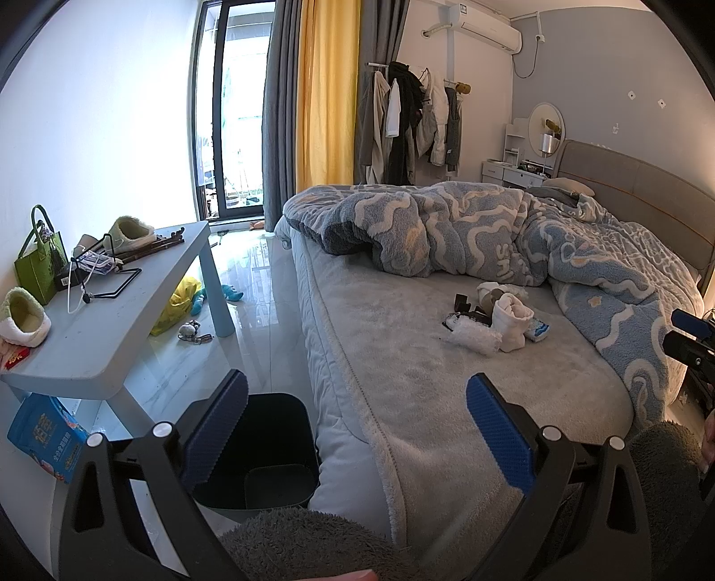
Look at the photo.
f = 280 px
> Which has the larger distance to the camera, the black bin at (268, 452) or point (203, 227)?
point (203, 227)
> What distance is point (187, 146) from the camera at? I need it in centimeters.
~169.2cm
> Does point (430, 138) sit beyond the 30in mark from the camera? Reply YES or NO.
YES
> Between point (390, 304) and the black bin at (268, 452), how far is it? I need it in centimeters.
~44.9cm
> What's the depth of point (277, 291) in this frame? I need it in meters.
~1.320m
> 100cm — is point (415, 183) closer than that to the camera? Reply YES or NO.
NO
